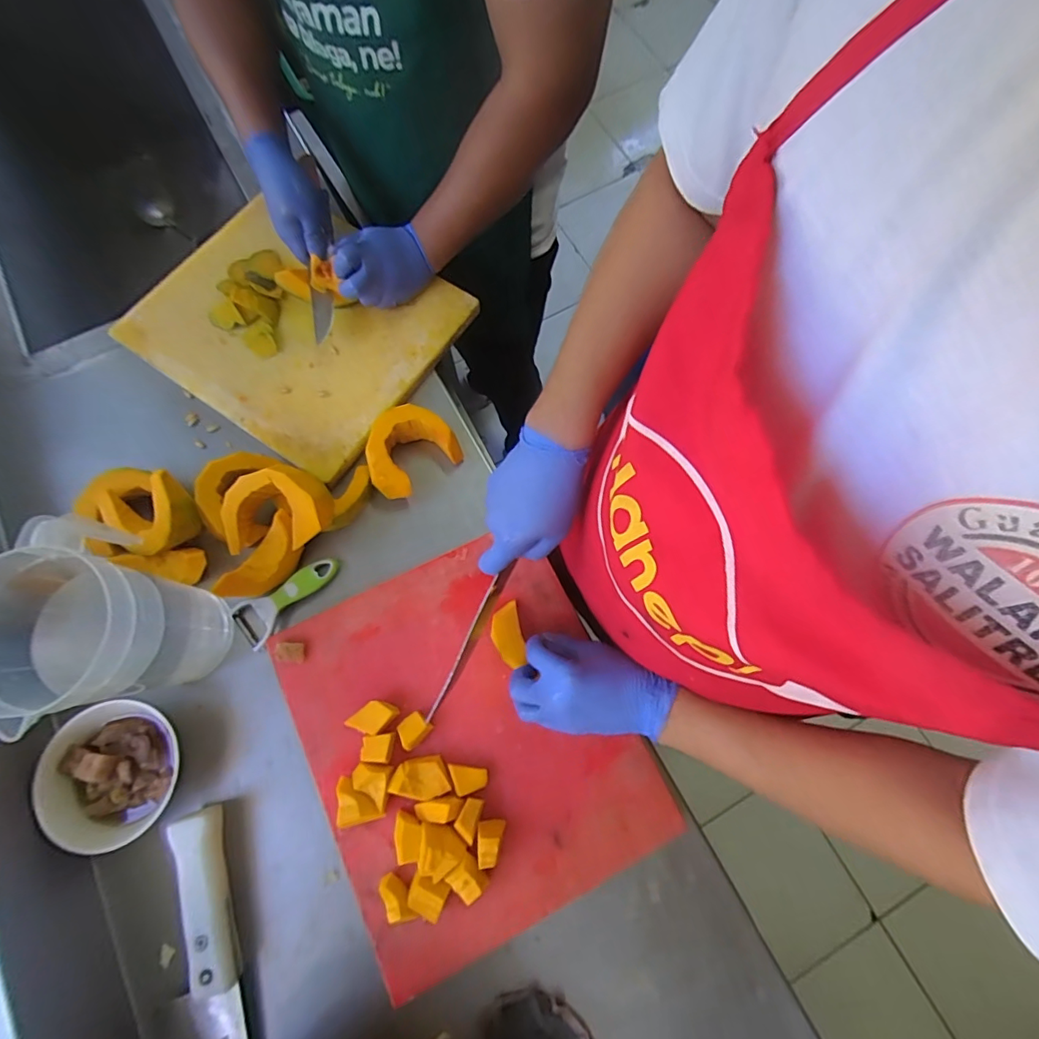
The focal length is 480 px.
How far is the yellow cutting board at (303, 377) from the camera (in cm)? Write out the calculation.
Endpoints: (195, 251), (406, 401)
True size ≈ 36.7 cm
Size in pixels = √((406 - 195)² + (401 - 251)²) = 259 px
Distance = focal length × true size / size in pixels = 480 × 36.7 / 259 = 68.0 cm
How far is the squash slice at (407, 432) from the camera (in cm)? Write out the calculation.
Endpoints: (370, 482), (450, 428)
True size ≈ 12.4 cm
Size in pixels = √((450 - 370)² + (482 - 428)²) = 97 px
Distance = focal length × true size / size in pixels = 480 × 12.4 / 97 = 61.4 cm
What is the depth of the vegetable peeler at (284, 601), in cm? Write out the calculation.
Endpoints: (249, 643), (336, 559)
True size ≈ 14.7 cm
Size in pixels = √((336 - 249)² + (643 - 559)²) = 121 px
Distance = focal length × true size / size in pixels = 480 × 14.7 / 121 = 58.3 cm
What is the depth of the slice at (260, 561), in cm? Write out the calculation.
Endpoints: (287, 513), (217, 595)
True size ≈ 13.0 cm
Size in pixels = √((287 - 217)² + (595 - 513)²) = 108 px
Distance = focal length × true size / size in pixels = 480 × 13.0 / 108 = 57.8 cm
